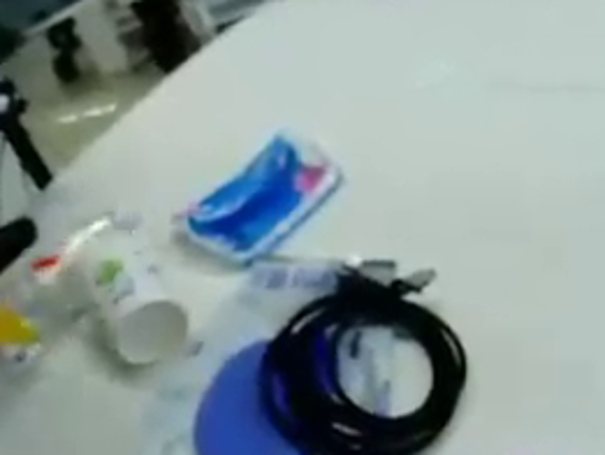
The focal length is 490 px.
Which object lies further away from the lens, the paper cup or the blue tissue pack at pixel (242, 221)?
the blue tissue pack
need width of the paper cup
5.1 centimetres
